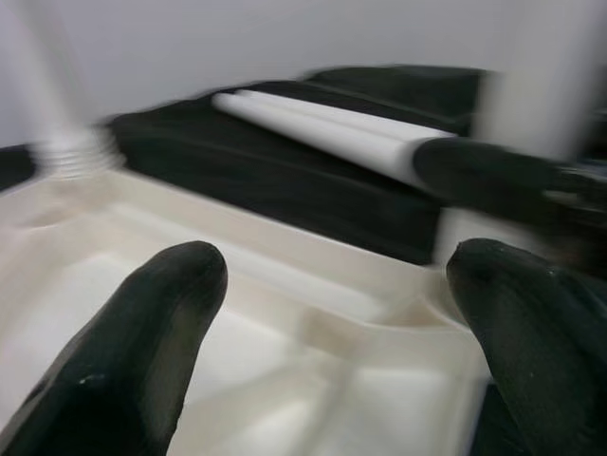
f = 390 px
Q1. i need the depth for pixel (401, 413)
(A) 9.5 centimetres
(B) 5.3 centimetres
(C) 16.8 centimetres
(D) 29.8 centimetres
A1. C

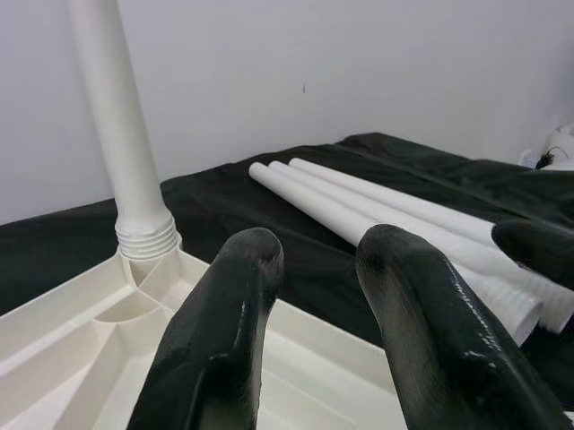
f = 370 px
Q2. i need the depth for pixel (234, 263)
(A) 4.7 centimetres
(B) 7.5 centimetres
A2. B

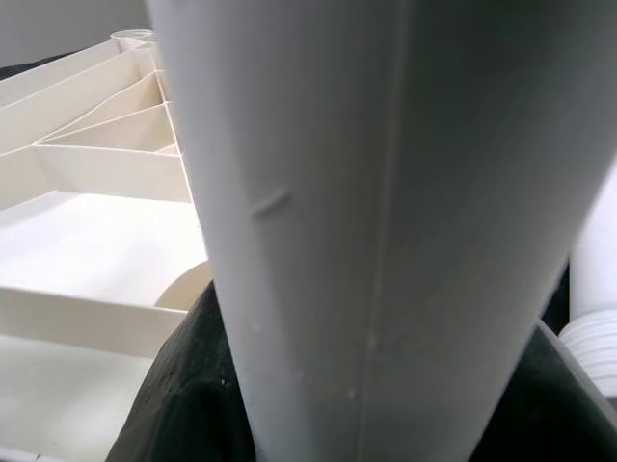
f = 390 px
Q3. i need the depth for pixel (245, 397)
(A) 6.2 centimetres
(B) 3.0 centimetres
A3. A

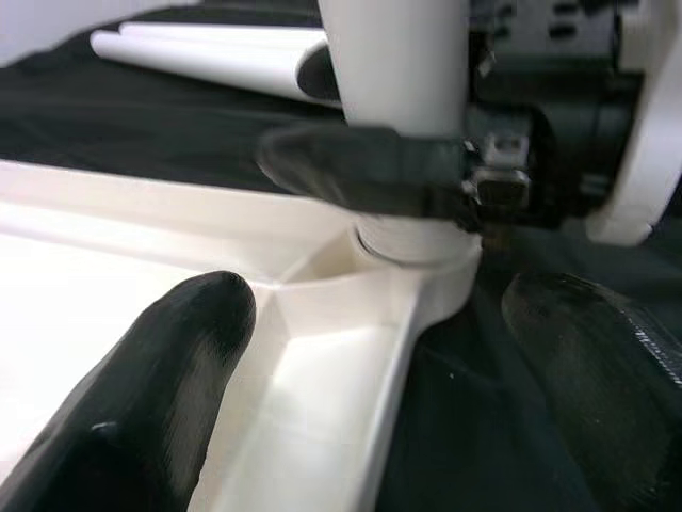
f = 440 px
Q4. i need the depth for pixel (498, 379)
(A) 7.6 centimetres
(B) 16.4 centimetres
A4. B

